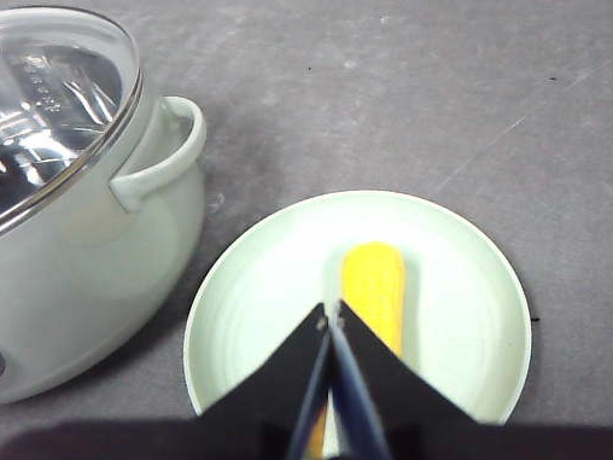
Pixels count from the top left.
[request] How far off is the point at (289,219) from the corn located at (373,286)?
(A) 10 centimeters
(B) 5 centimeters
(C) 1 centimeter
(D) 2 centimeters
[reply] (A)
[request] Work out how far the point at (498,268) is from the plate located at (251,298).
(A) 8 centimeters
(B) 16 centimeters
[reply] (B)
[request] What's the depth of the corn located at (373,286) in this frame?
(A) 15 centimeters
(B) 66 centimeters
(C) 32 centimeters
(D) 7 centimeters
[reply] (C)
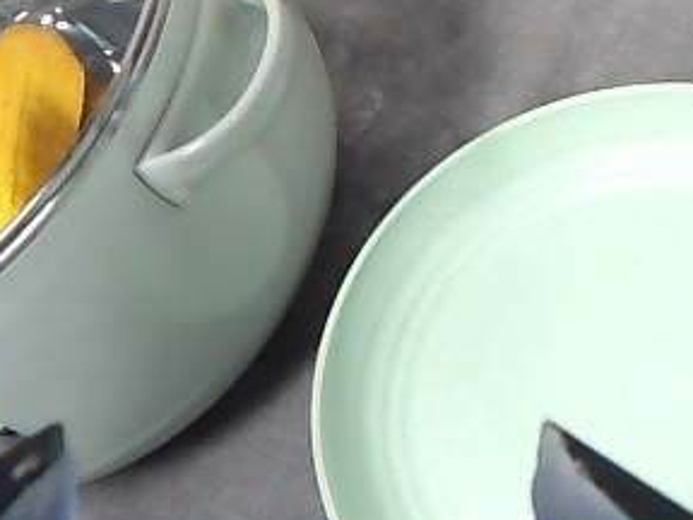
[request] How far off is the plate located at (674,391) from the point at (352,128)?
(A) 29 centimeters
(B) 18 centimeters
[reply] (B)
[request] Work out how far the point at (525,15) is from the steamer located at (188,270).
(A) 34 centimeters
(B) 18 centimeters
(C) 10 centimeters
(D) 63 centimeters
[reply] (B)
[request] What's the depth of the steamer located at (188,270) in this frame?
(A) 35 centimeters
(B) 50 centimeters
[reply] (A)
